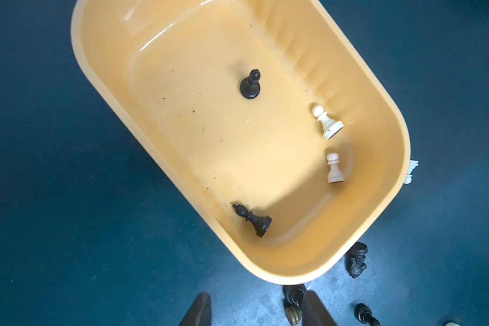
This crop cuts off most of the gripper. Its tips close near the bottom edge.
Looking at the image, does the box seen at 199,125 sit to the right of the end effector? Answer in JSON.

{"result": false}

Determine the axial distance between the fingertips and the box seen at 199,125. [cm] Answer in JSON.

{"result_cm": 14.8}

